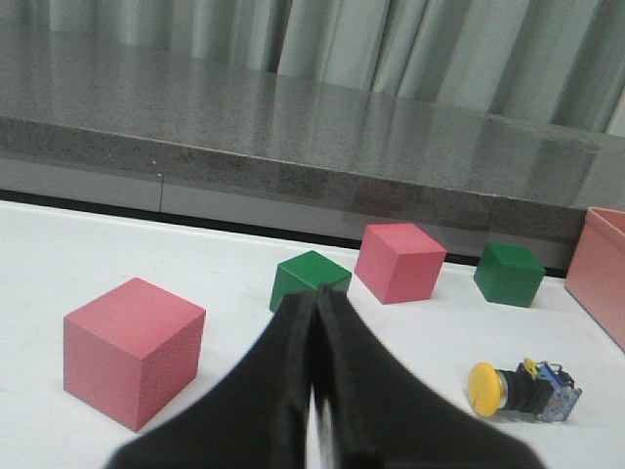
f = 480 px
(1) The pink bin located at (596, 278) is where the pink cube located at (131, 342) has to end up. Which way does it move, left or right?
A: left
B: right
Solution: B
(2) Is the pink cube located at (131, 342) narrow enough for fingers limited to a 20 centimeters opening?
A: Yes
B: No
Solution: A
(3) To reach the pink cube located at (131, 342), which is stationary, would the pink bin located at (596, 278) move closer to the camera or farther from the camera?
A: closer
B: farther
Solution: A
